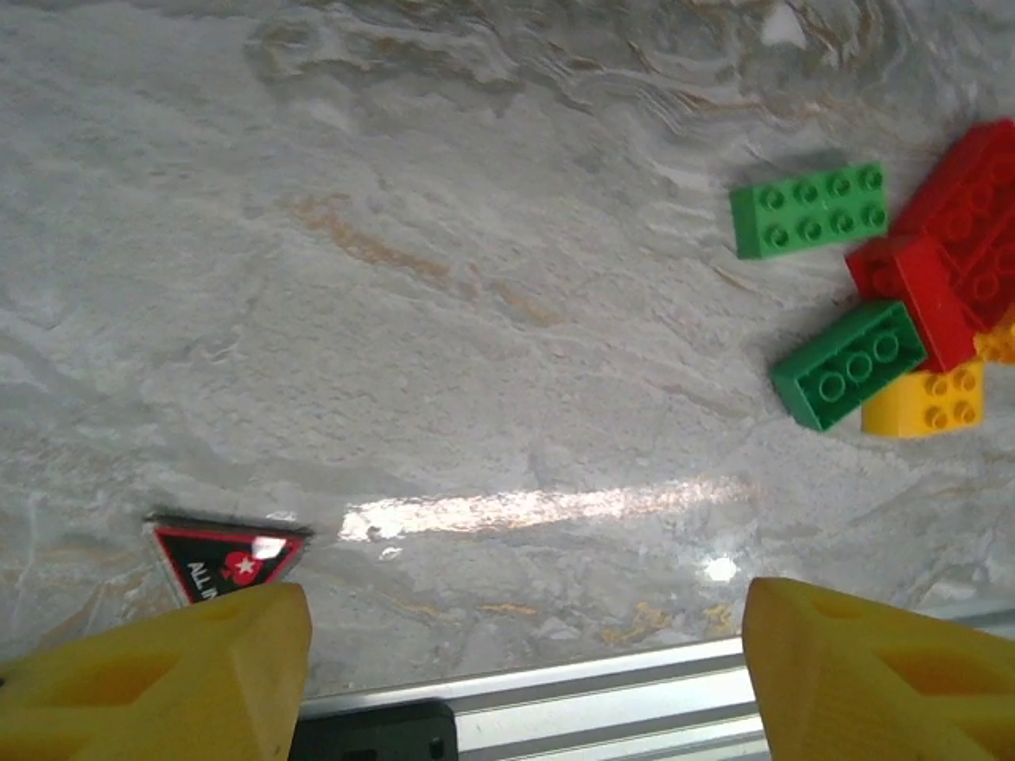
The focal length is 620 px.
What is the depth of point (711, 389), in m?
0.295
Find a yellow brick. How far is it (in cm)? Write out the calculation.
Position in the image: (925, 403)
Endpoints: (861, 416), (982, 391)
Span in pixels = √((982 − 861)² + (416 − 391)²) = 124 px
Physical span ≈ 5.7 cm
Depth = focal length × physical span ÷ span in pixels = 620 × 5.7 ÷ 124 = 28.5 cm
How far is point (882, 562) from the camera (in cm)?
33.0
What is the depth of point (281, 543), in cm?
26.3
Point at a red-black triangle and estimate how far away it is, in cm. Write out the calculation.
Position in the image: (213, 562)
Endpoints: (170, 564), (292, 564)
Span in pixels = 292 − 170 = 122 px
Physical span ≈ 4.9 cm
Depth = focal length × physical span ÷ span in pixels = 620 × 4.9 ÷ 122 = 24.9 cm
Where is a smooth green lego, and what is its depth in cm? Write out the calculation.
Position in the image: (822, 206)
Endpoints: (735, 226), (884, 196)
Span in pixels = √((884 − 735)² + (226 − 196)²) = 152 px
Physical span ≈ 6.7 cm
Depth = focal length × physical span ÷ span in pixels = 620 × 6.7 ÷ 152 = 27.3 cm
